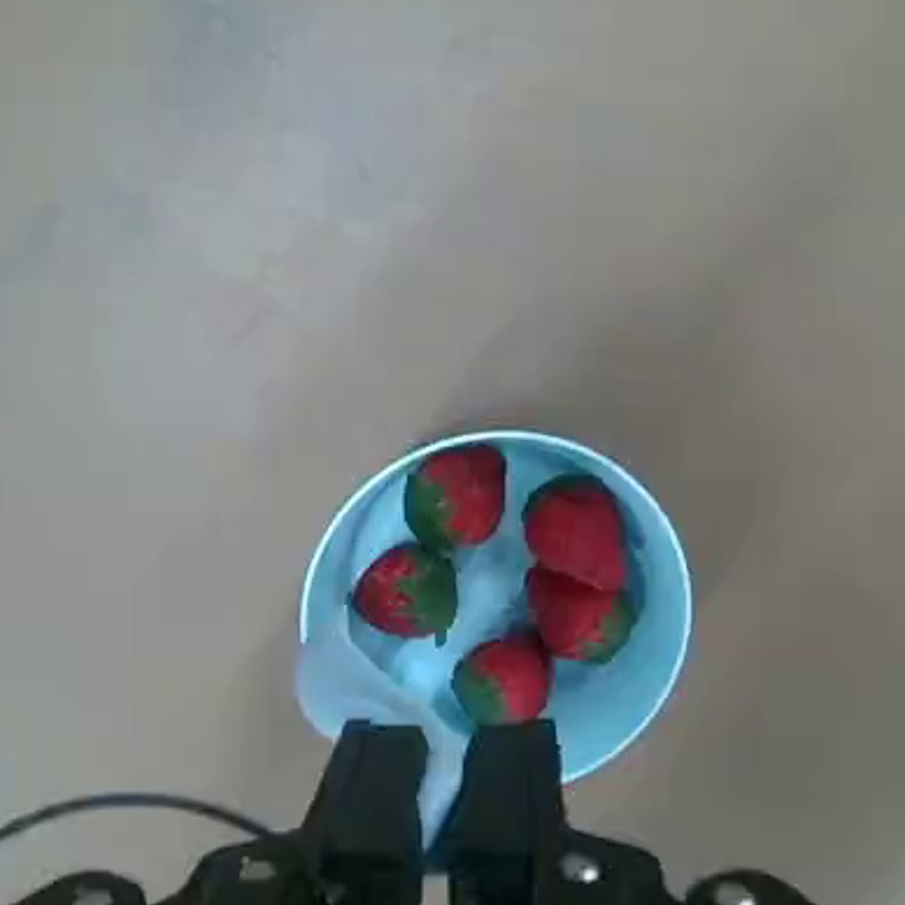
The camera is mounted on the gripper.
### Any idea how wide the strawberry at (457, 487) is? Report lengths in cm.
3.1 cm

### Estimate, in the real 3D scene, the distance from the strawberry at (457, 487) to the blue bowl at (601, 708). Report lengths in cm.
8.9 cm

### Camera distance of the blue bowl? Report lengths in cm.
29.8 cm

